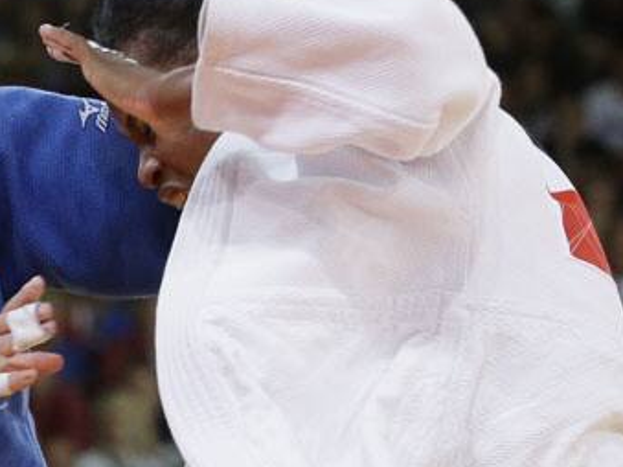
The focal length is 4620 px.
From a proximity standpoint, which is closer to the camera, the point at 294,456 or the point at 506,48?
the point at 294,456

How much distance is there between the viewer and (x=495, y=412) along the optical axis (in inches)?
184

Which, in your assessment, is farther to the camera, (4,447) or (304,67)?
(4,447)

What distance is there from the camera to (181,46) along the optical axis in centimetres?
512

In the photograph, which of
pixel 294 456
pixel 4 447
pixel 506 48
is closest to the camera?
pixel 294 456

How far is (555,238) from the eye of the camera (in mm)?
4833

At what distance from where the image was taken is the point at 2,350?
15.7 feet

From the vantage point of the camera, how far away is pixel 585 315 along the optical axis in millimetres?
4774

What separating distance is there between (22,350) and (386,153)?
0.46 m

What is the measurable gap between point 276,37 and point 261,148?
0.85 ft

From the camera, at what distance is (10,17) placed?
2448 centimetres

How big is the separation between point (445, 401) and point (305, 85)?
0.35 m

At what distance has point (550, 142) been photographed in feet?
71.1

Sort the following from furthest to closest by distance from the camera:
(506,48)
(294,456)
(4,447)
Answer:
(506,48) → (4,447) → (294,456)

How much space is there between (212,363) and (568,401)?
388 millimetres

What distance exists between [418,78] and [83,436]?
14.5m

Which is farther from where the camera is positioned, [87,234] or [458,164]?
[87,234]

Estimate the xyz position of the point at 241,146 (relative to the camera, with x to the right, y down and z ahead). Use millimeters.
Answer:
(-74, -93, 4903)

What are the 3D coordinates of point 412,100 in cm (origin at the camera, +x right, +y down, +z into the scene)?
(10, -13, 449)

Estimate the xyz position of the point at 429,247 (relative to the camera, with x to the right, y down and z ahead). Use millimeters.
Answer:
(119, 14, 4674)

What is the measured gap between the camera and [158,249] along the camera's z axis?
5.74 metres

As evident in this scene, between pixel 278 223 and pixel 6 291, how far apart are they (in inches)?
47.7

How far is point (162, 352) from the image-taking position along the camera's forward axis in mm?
4629
